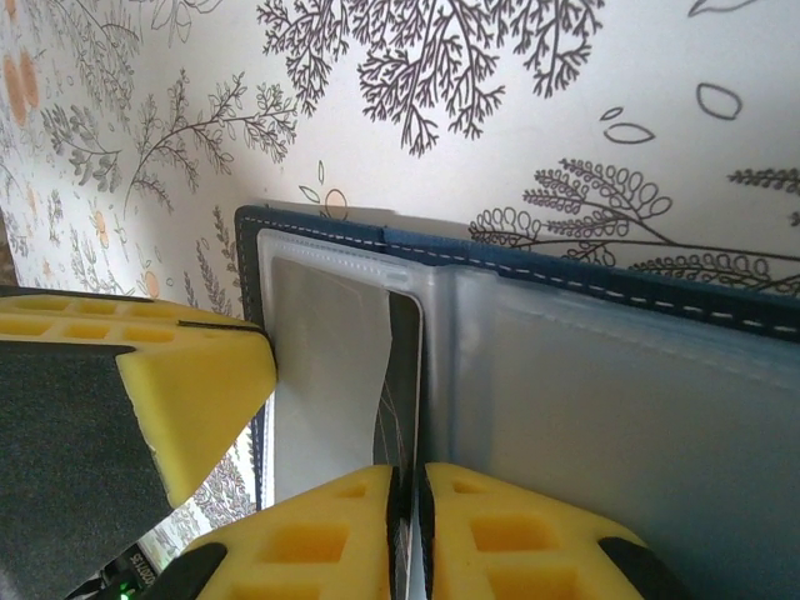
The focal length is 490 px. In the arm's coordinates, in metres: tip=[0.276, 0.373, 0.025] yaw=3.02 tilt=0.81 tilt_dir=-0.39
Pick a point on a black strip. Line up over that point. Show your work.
Black strip: pixel (403, 363)
Where the gripper would land: (415, 482)
Error right in the image: about -0.005 m
Error up in the image: about 0.024 m
Image right, in the arm's axes = (cos(yaw), sin(yaw)) = (cos(3.02), sin(3.02)) = (-0.993, 0.121)
Image up, in the arm's axes = (-sin(yaw), cos(yaw)) = (-0.121, -0.993)
Move = error right * image right + error up * image up = -0.005 * (-0.993, 0.121) + 0.024 * (-0.121, -0.993) = (0.002, -0.024) m
New position = tip + move = (0.276, 0.373) + (0.002, -0.024) = (0.278, 0.349) m
Length of the move = sqrt(0.002^2 + (-0.024)^2) = 0.024 m
Lined up before moving (within 0.02 m)? 0.024 >= 0.02, so no
